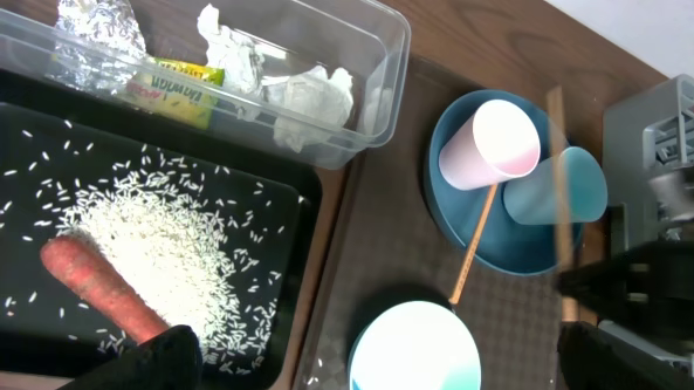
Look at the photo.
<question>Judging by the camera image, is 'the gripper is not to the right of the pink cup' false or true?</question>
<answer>true</answer>
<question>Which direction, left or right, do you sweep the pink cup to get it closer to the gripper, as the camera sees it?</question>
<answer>left</answer>
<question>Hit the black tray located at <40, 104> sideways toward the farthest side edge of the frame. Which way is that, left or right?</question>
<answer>right</answer>
